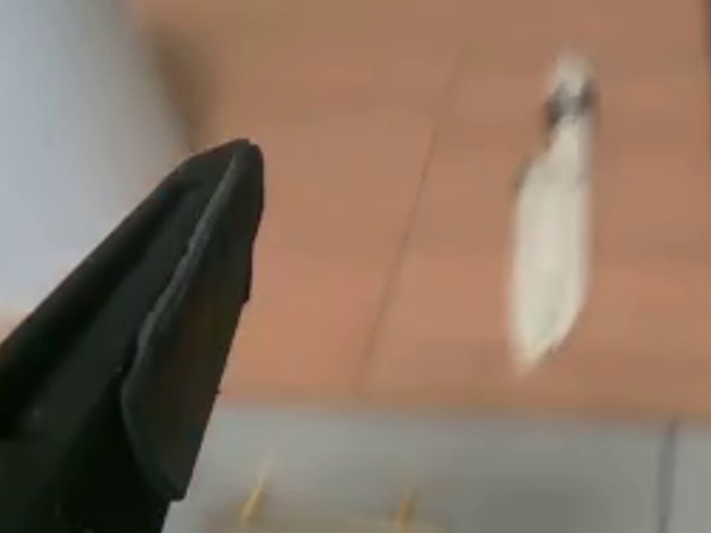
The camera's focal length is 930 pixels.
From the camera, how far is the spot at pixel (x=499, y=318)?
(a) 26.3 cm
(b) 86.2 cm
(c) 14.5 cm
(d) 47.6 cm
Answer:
d
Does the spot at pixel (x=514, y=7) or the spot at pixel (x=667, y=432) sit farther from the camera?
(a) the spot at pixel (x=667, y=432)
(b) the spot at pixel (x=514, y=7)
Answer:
b
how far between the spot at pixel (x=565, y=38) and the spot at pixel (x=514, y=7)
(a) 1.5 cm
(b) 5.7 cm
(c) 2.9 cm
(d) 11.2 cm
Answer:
b
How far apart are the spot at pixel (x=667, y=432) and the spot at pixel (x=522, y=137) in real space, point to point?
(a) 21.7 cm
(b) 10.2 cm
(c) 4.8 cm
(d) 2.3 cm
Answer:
a
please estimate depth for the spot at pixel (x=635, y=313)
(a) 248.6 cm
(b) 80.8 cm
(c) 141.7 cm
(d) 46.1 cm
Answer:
d
